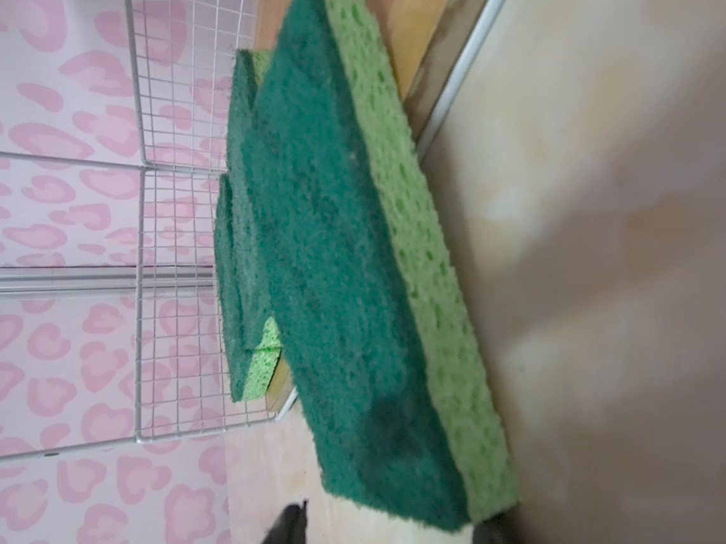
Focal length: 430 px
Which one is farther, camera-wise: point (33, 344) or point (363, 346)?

I'd go with point (33, 344).

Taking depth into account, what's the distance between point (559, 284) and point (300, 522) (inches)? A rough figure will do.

3 inches or so.

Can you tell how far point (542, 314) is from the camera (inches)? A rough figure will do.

Roughly 3 inches.

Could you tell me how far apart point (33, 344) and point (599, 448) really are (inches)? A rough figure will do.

Straight line: 34 inches.

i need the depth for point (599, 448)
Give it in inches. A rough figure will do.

Depth: 3 inches.

